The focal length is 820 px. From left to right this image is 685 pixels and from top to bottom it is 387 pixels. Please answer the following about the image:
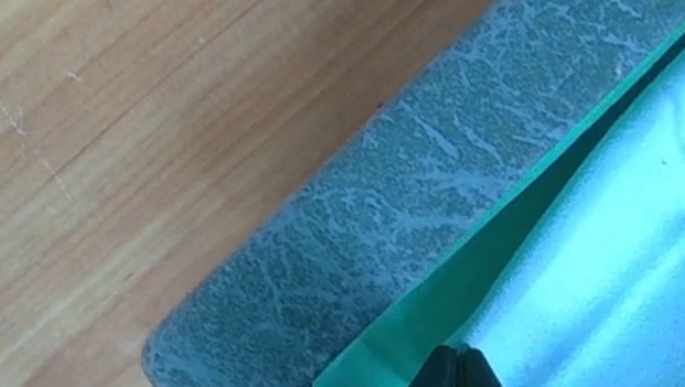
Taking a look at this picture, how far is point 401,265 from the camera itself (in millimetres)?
106

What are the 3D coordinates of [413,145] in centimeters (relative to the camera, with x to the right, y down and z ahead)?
(0.9, -0.6, 10.7)

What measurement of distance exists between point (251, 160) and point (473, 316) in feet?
0.18

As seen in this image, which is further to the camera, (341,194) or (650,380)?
(650,380)

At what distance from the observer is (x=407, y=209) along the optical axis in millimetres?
107

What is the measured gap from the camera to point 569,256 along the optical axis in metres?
0.16

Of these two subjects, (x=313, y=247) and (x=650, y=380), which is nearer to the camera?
(x=313, y=247)

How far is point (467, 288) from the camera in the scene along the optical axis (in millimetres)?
166

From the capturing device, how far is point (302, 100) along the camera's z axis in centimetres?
16.8

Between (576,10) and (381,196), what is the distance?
0.04 meters

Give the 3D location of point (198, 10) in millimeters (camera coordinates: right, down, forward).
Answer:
(-27, -35, 164)

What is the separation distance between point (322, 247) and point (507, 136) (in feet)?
0.09

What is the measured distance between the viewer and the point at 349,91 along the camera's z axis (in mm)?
169

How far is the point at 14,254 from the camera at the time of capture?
0.17m

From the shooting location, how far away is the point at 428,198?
0.349ft

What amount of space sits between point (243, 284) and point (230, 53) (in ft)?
0.22

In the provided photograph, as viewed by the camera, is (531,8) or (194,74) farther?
(194,74)

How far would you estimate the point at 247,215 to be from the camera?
16.9cm

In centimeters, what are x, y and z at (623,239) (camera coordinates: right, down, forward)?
(5.9, 1.0, 16.5)

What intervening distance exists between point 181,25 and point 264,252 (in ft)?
0.23

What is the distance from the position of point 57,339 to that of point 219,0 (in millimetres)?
74
